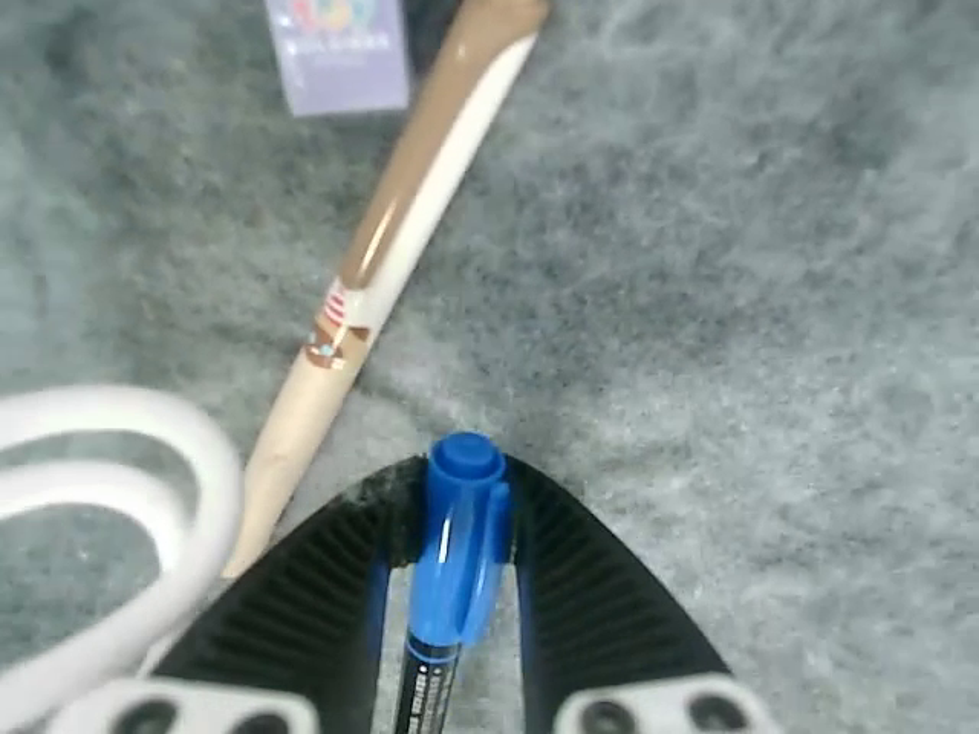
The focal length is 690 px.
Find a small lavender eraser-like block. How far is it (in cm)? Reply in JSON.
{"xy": [338, 37], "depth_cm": 9.1}
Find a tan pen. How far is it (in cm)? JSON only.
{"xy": [390, 230], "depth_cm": 11.0}
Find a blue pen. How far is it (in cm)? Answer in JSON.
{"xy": [456, 528], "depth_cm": 11.9}
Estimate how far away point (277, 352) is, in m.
0.133
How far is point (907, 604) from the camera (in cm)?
17.1
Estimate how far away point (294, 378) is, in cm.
12.6
